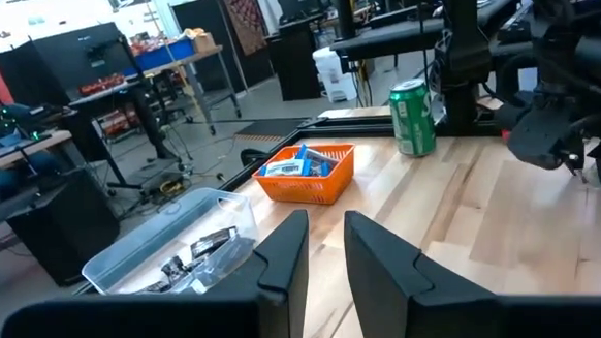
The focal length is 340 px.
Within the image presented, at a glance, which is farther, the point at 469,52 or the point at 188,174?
the point at 188,174

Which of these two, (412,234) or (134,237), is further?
(134,237)

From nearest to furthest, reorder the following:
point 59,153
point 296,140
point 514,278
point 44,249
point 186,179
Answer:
point 514,278 < point 296,140 < point 44,249 < point 59,153 < point 186,179

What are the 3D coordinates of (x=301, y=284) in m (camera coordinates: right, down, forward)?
(0.000, 0.024, 0.070)

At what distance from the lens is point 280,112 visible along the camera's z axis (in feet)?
14.688

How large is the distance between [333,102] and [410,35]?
3307 millimetres

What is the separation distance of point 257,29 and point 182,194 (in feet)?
11.729

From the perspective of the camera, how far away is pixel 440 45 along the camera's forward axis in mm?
542

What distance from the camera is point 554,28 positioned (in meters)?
0.305

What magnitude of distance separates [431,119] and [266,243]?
532mm

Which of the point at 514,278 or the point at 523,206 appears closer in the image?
the point at 514,278

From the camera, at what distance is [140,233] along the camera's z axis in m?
0.518

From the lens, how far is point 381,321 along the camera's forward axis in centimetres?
7.3

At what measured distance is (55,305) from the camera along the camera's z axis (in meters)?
0.034

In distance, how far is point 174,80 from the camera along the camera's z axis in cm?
490.0

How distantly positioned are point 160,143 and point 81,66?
108.4 cm

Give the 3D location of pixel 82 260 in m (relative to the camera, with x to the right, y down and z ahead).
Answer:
(-1.428, 0.601, 2.154)

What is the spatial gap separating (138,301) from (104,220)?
9.682 ft

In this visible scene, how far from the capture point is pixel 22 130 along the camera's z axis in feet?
8.443

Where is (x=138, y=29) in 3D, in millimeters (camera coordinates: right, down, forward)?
(-2286, -1971, 4648)

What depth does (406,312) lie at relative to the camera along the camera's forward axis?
0.199ft

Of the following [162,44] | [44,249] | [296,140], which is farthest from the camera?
[162,44]

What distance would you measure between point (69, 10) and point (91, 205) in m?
3.092
